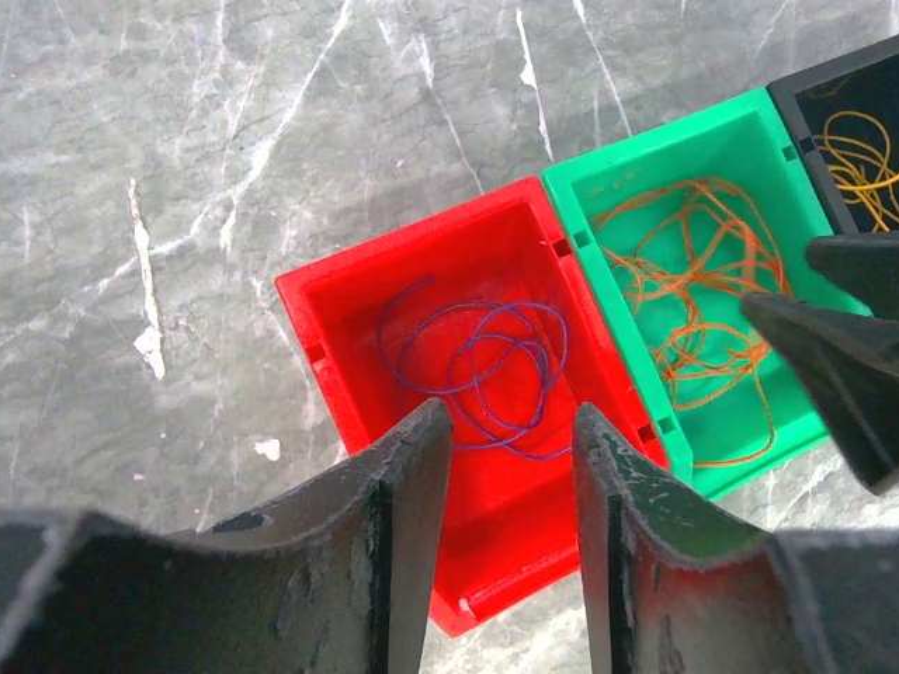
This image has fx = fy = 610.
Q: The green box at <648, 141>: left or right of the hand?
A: Easy: right.
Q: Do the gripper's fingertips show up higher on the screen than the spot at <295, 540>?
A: Yes.
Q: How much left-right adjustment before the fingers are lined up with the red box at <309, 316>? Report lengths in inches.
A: It comes to 3.4 inches left.
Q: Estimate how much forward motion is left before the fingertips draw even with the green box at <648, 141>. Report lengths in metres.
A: 0.163 metres from the fingertips.
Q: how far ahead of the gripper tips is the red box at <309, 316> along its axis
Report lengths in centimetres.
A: The red box at <309, 316>: 8.0 centimetres.
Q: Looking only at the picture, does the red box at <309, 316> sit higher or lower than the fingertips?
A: The red box at <309, 316> is higher in the picture.
